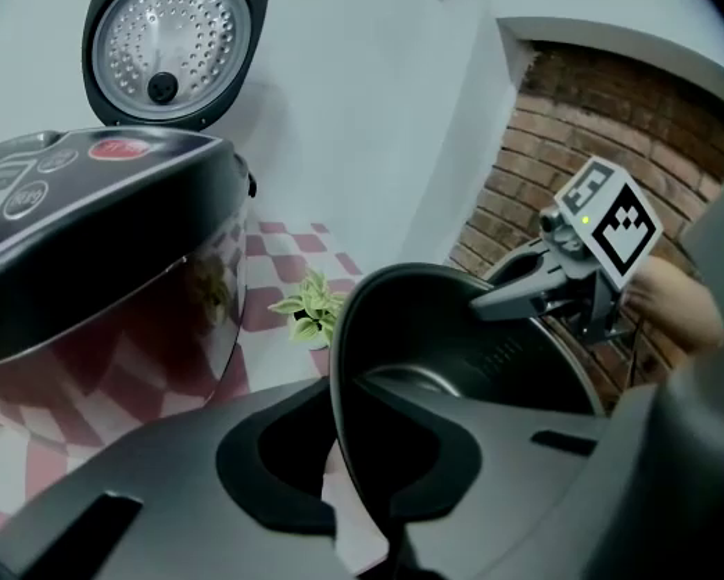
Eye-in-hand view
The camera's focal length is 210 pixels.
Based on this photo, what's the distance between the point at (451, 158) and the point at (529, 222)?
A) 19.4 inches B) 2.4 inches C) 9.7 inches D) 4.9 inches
C) 9.7 inches
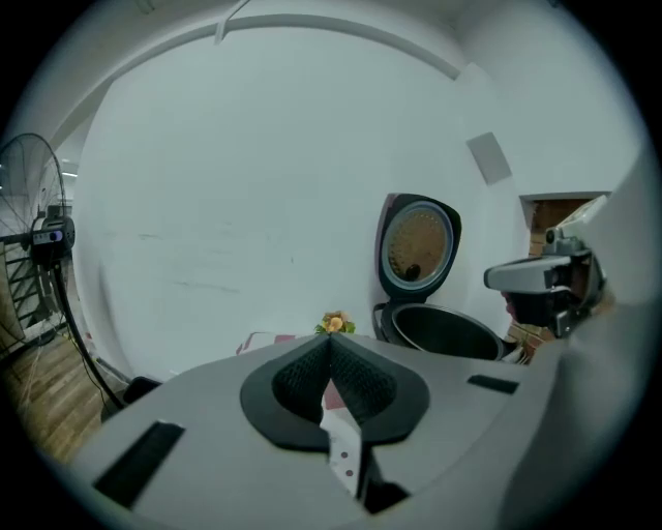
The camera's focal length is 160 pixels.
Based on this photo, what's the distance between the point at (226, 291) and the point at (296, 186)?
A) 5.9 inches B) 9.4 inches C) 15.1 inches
C) 15.1 inches
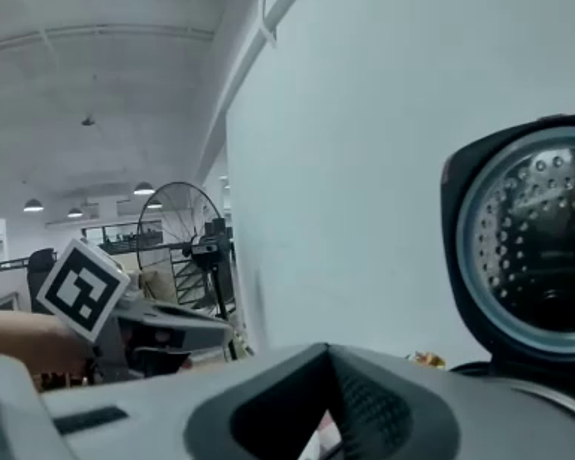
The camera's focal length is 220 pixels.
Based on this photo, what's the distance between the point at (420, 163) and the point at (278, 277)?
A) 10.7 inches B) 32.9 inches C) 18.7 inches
B) 32.9 inches
